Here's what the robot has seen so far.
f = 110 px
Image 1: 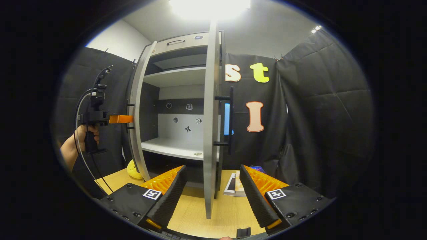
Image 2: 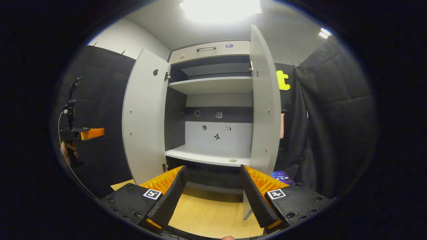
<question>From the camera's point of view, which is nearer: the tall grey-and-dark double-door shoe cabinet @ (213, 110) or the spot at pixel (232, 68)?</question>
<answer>The spot at pixel (232, 68).</answer>
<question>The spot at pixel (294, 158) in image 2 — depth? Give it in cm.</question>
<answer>~80.5cm.</answer>
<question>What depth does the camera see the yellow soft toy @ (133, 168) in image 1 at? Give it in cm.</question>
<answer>~53.7cm.</answer>
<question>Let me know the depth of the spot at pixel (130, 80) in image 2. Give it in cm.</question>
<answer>~30.8cm.</answer>
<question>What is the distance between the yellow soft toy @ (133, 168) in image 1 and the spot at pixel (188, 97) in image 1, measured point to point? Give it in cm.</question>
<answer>~73.2cm.</answer>
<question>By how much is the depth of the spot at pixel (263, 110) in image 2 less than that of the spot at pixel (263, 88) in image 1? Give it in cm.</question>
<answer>66.0cm.</answer>
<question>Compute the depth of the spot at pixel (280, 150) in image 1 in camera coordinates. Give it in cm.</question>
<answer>~87.4cm.</answer>
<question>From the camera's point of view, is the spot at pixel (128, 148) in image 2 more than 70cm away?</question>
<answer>No.</answer>
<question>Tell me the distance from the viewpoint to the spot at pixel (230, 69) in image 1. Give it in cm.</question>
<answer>~95.3cm.</answer>
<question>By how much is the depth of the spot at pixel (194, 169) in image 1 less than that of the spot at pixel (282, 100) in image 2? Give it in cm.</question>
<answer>30.1cm.</answer>
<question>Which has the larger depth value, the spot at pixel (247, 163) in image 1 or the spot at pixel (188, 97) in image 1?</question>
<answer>The spot at pixel (247, 163) in image 1.</answer>
